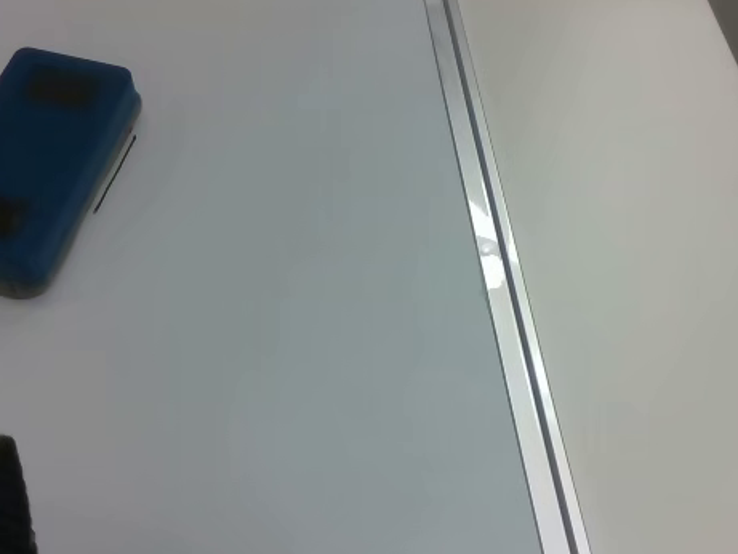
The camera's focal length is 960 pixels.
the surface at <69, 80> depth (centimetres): 46
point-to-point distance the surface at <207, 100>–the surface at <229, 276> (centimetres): 12
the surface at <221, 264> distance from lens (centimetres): 43
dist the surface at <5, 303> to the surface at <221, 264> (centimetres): 9
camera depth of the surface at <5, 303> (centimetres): 42
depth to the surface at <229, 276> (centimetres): 43
